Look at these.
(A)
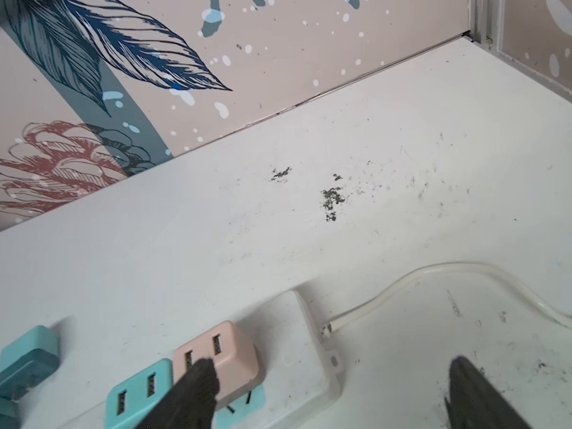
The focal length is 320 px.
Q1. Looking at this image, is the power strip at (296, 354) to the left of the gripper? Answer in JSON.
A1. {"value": true}

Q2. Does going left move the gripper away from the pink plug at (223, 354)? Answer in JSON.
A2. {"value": false}

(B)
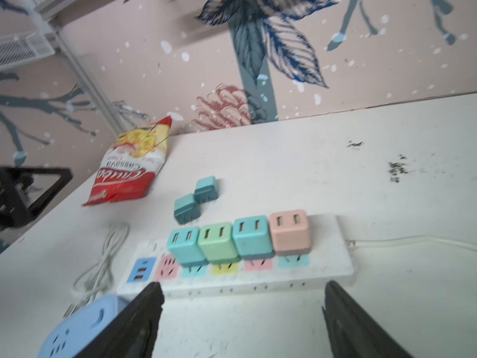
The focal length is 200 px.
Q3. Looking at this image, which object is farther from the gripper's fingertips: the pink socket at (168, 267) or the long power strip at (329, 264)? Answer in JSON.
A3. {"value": "pink socket"}

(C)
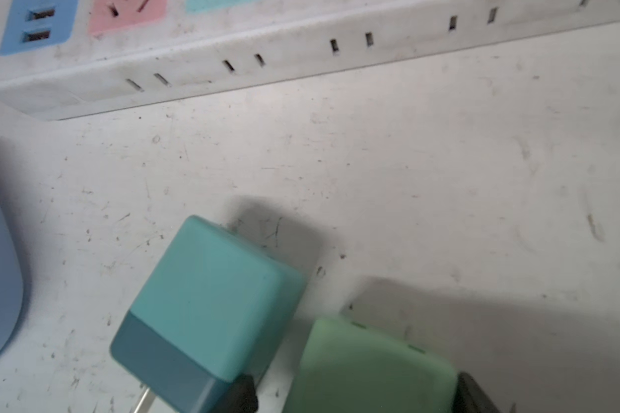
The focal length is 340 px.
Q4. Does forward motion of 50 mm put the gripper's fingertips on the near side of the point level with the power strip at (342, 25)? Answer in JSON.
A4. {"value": true}

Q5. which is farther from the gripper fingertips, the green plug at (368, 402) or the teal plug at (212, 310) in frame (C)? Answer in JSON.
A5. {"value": "teal plug"}

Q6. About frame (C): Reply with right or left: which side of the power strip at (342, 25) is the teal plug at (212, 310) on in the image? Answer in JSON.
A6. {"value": "left"}

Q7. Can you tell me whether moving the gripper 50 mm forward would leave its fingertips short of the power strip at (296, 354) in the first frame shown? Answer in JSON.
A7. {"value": true}

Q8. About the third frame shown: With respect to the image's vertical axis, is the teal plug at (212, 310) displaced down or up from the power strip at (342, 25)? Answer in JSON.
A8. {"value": "down"}

